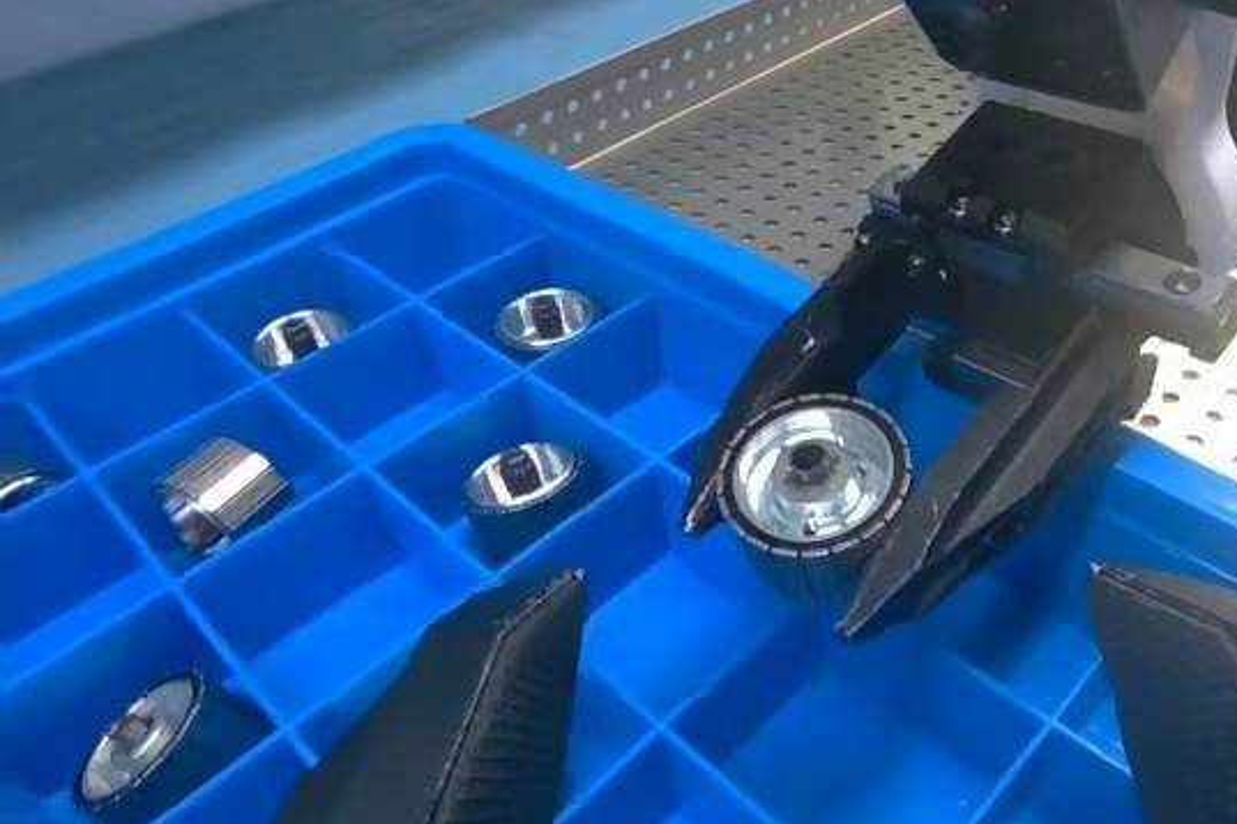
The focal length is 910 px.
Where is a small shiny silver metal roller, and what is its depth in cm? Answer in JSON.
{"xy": [226, 489], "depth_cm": 23.6}
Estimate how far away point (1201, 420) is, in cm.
29.6
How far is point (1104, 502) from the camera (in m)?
0.202
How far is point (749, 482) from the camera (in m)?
0.175
